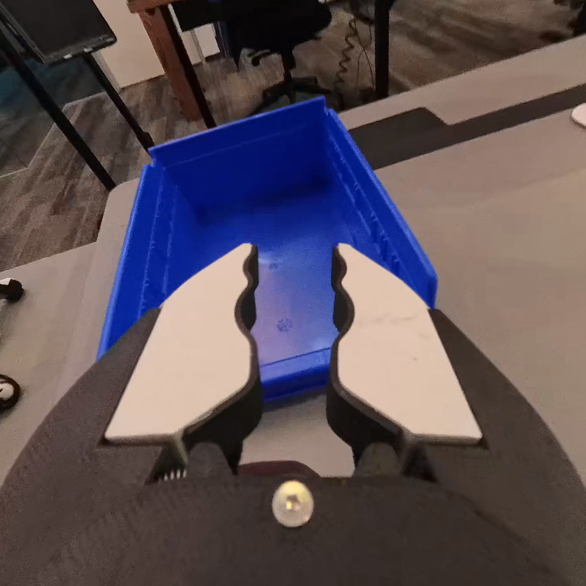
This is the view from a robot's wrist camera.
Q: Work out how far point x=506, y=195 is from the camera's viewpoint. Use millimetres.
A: 351
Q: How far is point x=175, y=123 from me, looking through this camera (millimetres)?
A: 2531
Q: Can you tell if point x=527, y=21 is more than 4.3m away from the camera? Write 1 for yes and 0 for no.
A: 0
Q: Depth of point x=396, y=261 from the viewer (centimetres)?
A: 23.4
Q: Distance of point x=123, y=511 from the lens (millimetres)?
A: 50
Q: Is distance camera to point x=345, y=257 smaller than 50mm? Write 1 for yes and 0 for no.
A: 0
